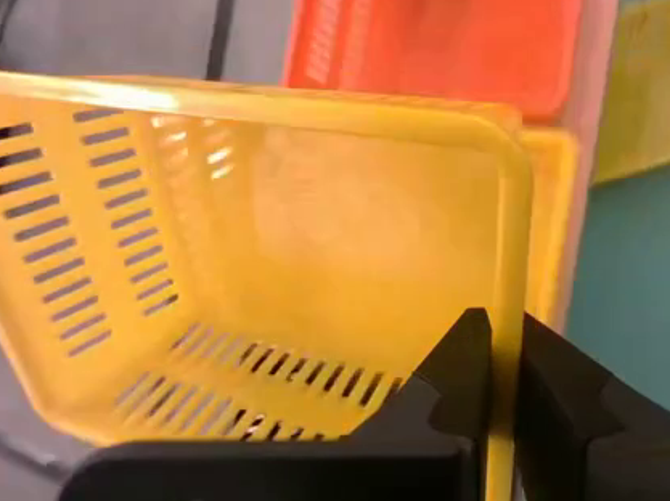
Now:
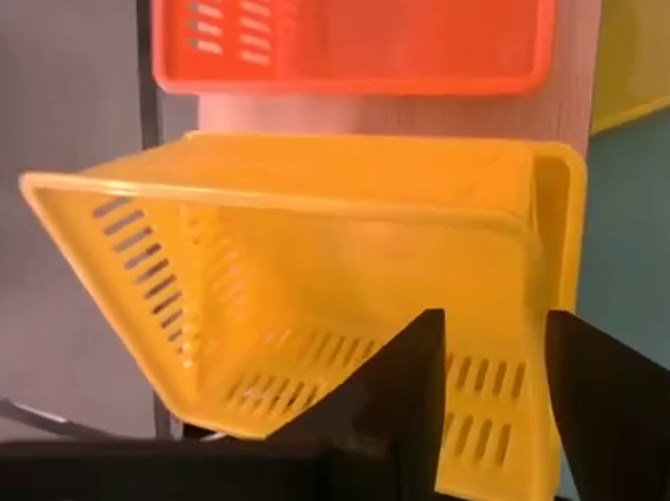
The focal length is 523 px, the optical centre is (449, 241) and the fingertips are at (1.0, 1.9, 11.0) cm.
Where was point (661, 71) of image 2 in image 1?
[656, 138]
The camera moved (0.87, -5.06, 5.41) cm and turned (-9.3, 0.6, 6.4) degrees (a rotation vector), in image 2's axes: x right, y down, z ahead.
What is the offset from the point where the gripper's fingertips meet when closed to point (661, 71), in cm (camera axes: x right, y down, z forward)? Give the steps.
Same point in image 1: (656, 138)
Lens distortion: small
With the camera's turn undone = (656, 138) rotated by (9.3, -0.6, -6.4) degrees = (642, 23)
Parallax in y = 23 − 71 = -48 px
Pixels from centre = 23 − 241 = -218 px
Depth = (focal length × move down − pixels from centre × move ahead) ÷ parallax = (523 × (-5.06) − (-218) × 5.41) ÷ (-48) = (-2646.38 − (-1179.38)) ÷ (-48) = -1467 ÷ (-48) = 30.6 cm
Right of the camera ≈ 12.5 cm
Down from the camera ≈ -10.1 cm
Offset = (right, down, depth) − fingertips = (12.5, -10.1, 30.6) − (1.0, 1.9, 11.0) = (11.5, -12.0, 19.6) cm
Between the fingers? no
